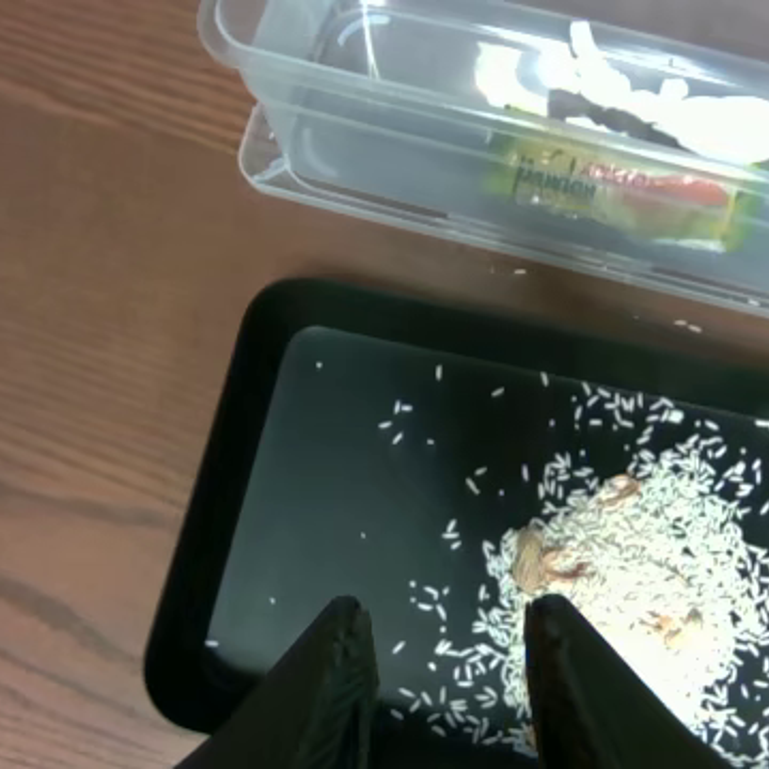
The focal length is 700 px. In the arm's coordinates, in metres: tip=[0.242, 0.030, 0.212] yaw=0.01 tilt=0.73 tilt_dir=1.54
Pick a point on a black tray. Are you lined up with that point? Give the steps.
Black tray: at (347, 498)
Where the gripper would land, going straight down: (418, 594)
Gap right in the picture ≈ -0.034 m
Gap up in the picture ≈ 0.042 m
Picture right, in the arm's axes = (cos(yaw), sin(yaw)) = (cos(0.01), sin(0.01)) = (1.000, 0.010)
Picture up, in the arm's axes = (-sin(yaw), cos(yaw)) = (-0.010, 1.000)
Move = gap right × picture right + gap up × picture up = -0.034 × (1.000, 0.010) + 0.042 × (-0.010, 1.000) = (-0.034, 0.042) m
New position = tip + move = (0.242, 0.030) + (-0.034, 0.042) = (0.208, 0.072) m
Length of the move = √((-0.034)² + 0.042²) = 0.054 m
Lined up (within 0.02 m)? 0.054 ≥ 0.02, so no
